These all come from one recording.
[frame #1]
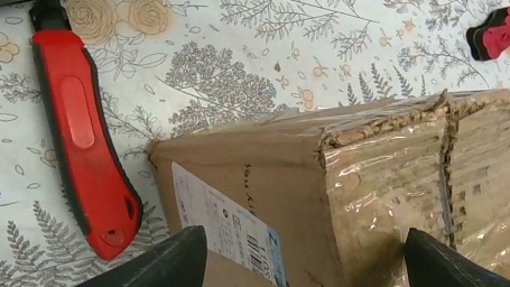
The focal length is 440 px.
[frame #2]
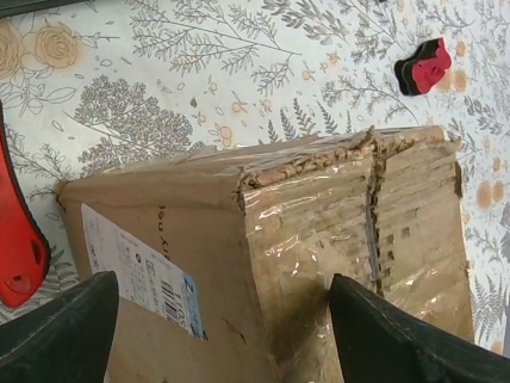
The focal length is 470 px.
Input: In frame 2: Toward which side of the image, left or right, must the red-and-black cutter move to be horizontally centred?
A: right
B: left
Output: A
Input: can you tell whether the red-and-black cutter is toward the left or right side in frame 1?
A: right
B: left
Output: B
